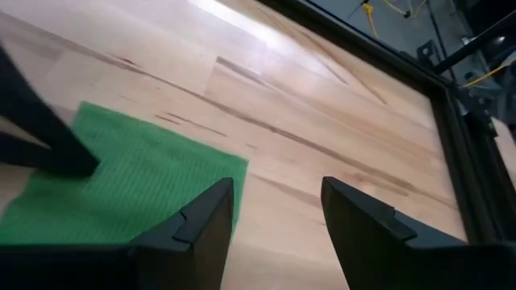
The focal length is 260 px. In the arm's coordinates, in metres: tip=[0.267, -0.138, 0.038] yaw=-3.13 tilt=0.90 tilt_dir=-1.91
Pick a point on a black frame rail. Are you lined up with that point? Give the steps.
Black frame rail: pixel (451, 138)
Where the gripper would land if it went straight down: (233, 215)
Offset right in the picture ≈ 0.270 m
Offset up in the picture ≈ 0.114 m
Picture right, in the arm's axes = (cos(yaw), sin(yaw)) = (cos(-3.13), sin(-3.13)) = (-1.000, -0.012)
Picture up, in the arm's axes = (-sin(yaw), cos(yaw)) = (0.012, -1.000)
Move = offset right × picture right + offset up × picture up = 0.270 × (-1.000, -0.012) + 0.114 × (0.012, -1.000) = (-0.269, -0.117) m
New position = tip + move = (0.267, -0.138) + (-0.269, -0.117) = (-0.002, -0.255) m
Length of the move = √((-0.269)² + (-0.117)²) = 0.293 m
Lined up (within 0.02 m)? 0.293 ≥ 0.02, so no
